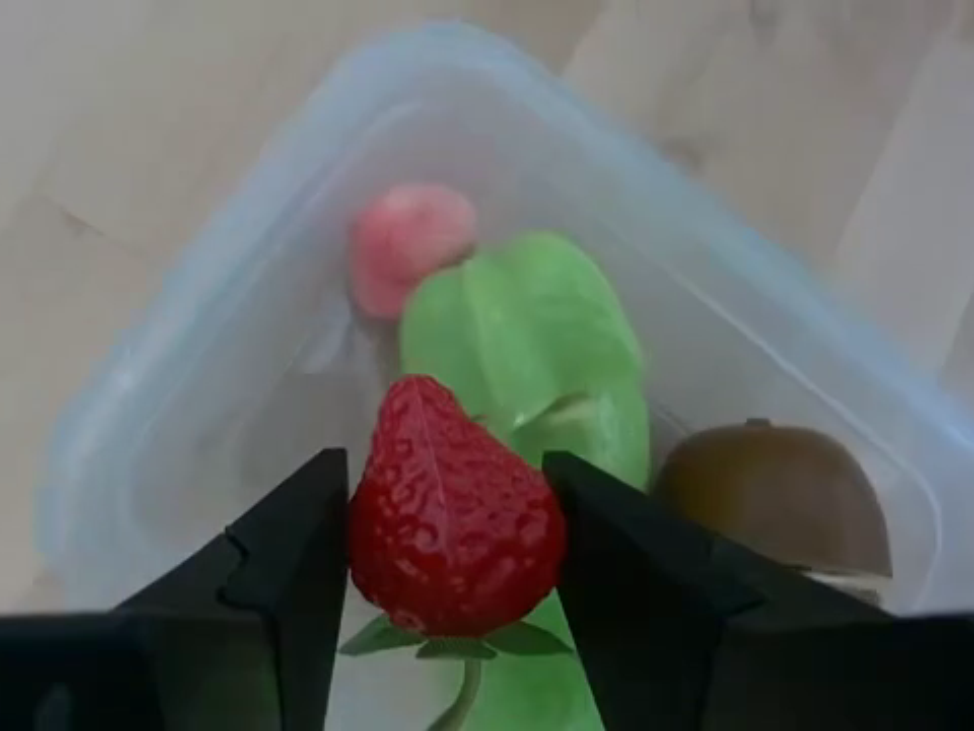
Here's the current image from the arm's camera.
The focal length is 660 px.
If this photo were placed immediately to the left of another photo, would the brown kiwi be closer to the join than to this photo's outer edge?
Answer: yes
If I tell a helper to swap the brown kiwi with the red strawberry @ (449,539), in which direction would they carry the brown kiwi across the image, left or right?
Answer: left
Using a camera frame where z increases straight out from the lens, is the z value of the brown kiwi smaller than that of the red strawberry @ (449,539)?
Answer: no
